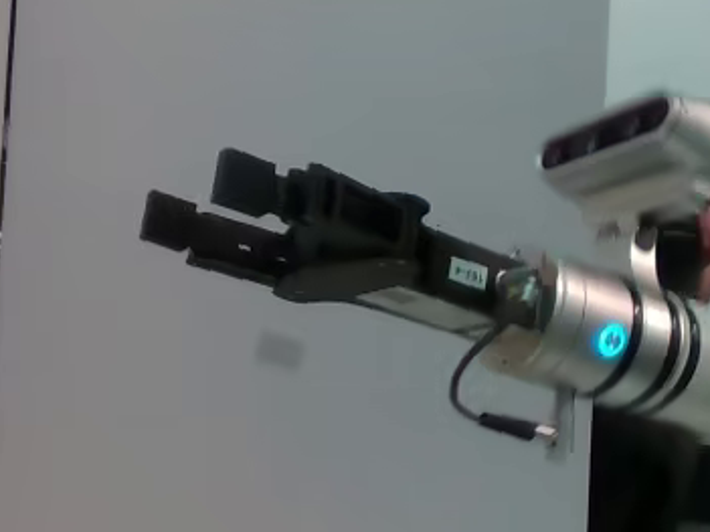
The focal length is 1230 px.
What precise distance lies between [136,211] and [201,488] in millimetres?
184

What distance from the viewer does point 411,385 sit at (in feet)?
2.51

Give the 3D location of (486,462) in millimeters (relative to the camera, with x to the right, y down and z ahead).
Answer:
(81, 121, 753)

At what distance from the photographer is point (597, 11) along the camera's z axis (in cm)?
77.3

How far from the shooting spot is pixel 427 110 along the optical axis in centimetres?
78.4

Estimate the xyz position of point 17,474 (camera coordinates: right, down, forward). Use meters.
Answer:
(-0.218, 0.135, 0.808)

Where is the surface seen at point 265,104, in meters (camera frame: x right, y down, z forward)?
(-0.057, -0.104, 0.804)

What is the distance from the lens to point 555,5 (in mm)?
777

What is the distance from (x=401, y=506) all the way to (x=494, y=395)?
0.09 m

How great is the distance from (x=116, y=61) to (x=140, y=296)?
6.11 inches

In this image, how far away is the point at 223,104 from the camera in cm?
80.9

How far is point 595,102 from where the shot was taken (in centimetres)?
76.7

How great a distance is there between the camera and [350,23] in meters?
0.80

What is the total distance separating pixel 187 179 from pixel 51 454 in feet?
0.65

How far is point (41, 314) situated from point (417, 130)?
0.27m

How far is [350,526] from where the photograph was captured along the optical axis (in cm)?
76.2

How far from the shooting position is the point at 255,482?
77.6 cm

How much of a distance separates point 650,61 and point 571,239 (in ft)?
6.31
